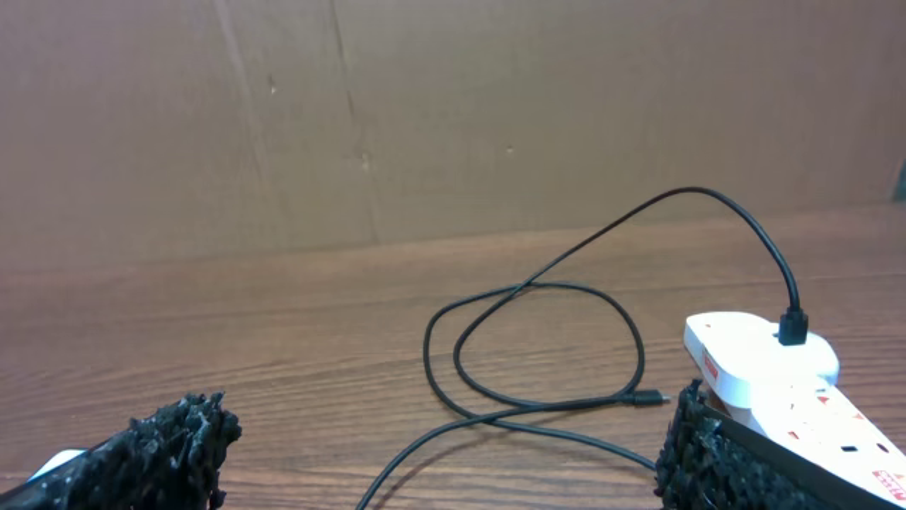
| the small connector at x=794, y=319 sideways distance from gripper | 207 mm to the right. |
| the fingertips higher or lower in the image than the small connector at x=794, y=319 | Lower. |
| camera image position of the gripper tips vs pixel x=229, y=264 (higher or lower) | Lower. |
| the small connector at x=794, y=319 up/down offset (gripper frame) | 79 mm down. |
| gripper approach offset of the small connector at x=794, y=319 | 162 mm. |
